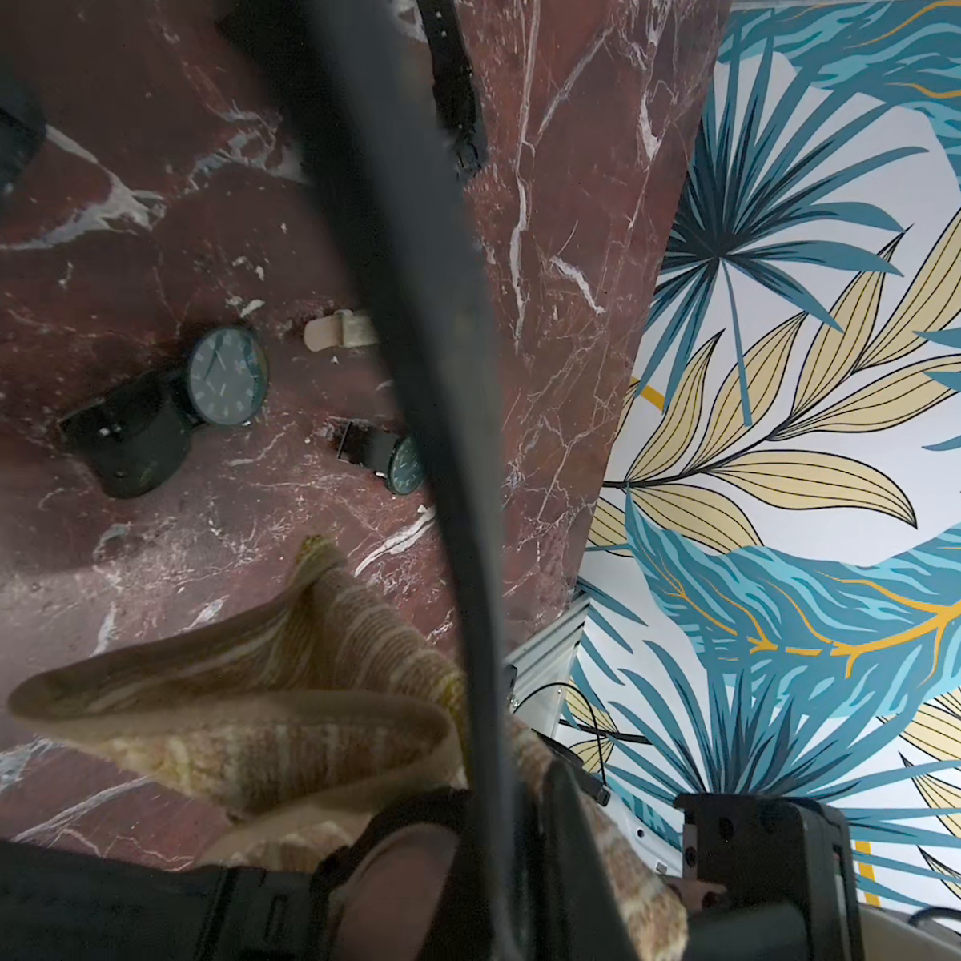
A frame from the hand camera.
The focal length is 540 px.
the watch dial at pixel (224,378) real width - 33 mm
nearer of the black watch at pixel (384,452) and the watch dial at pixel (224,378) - the watch dial
